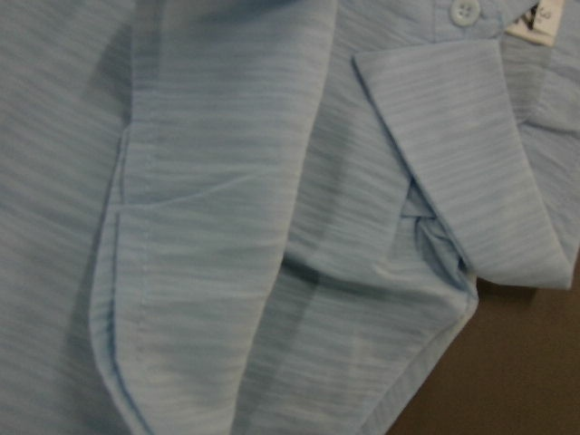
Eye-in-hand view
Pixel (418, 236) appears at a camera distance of 16cm.
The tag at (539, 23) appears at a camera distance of 18cm.
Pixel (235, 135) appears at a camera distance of 14cm.
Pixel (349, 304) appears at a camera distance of 16cm.
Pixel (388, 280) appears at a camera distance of 16cm.
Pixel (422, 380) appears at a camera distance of 16cm.
